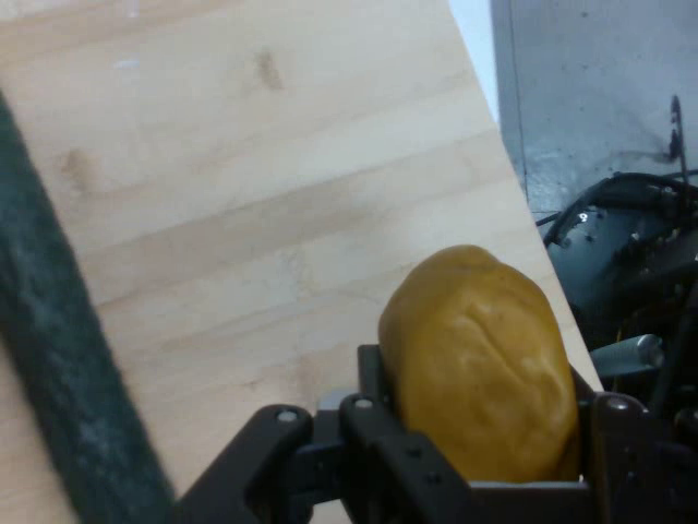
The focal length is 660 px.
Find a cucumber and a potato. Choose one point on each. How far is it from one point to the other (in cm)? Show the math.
Cucumber: pixel (60, 360), depth ≈ 24.4 cm
Potato: pixel (479, 360), depth ≈ 14.0 cm
Gap in the image plane ≈ 13.4 cm
Depth gap = 24.4 - 14.0 = 10.4 cm
Total distance = √(gap in the image plane² + depth gap²) = √(13.4² + 10.4²) = 17.0 cm
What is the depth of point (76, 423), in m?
0.242
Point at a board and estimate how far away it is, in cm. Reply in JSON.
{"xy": [273, 218], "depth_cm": 28.7}
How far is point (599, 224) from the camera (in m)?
0.762
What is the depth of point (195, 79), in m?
0.295
